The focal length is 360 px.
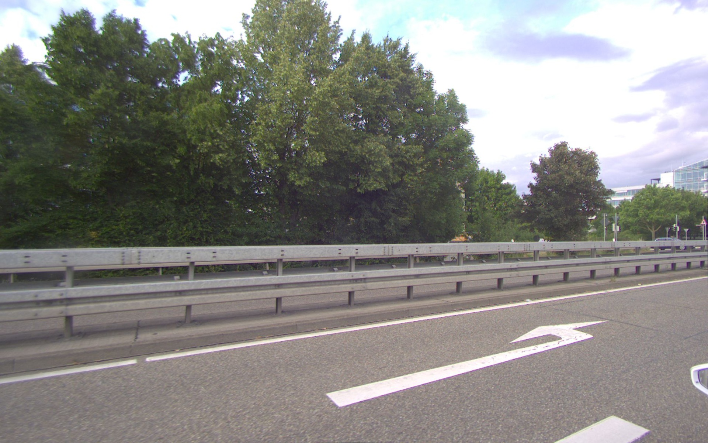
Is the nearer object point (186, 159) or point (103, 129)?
point (103, 129)

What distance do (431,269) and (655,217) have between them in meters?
77.1

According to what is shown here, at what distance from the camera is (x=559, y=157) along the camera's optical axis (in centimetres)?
3024

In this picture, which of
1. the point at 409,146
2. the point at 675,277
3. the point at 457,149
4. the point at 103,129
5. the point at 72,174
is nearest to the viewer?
the point at 675,277

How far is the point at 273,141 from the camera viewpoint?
618 inches

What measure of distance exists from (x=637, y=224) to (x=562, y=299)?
87.3m

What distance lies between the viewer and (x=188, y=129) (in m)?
14.5

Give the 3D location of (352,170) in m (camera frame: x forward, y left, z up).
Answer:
(20.33, 0.24, 2.87)

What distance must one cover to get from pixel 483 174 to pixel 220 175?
48.7m

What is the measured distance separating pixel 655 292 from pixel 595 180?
2727 centimetres

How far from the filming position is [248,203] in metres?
18.1

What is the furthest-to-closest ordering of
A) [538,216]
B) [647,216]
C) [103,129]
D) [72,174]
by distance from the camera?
1. [647,216]
2. [538,216]
3. [72,174]
4. [103,129]

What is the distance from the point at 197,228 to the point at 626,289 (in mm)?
15790

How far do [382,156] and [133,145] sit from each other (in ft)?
33.7

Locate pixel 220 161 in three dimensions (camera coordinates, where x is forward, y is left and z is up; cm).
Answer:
(1479, 553, 247)

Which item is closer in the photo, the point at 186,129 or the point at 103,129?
the point at 103,129

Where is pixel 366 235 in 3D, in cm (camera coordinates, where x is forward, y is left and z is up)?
(2160, -56, -65)

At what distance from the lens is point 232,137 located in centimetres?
1572

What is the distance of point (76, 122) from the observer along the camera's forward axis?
12666 millimetres

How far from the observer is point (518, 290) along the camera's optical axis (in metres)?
7.77

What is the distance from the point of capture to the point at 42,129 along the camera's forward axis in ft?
43.8

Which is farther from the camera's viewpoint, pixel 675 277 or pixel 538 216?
pixel 538 216

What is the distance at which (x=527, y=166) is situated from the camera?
109ft
